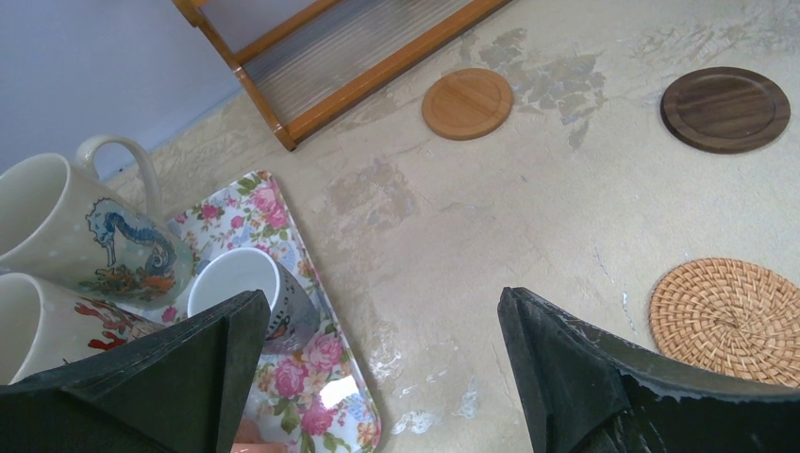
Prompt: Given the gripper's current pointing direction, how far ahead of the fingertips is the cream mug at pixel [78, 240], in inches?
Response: 4.3 inches from the fingertips.

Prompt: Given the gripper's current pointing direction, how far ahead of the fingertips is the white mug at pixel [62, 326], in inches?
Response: 1.5 inches from the fingertips.

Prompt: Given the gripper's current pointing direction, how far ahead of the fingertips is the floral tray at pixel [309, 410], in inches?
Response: 1.0 inches from the fingertips.

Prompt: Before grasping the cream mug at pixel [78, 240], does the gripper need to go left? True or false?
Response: True.

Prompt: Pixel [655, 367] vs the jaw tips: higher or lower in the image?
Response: In the image, pixel [655, 367] appears lower than the jaw tips.

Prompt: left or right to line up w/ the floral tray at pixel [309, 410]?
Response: The answer is left.

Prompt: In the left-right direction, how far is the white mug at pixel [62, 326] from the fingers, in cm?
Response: 19.7 centimeters to the left, approximately.

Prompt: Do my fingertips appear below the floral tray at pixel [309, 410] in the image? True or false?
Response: False.

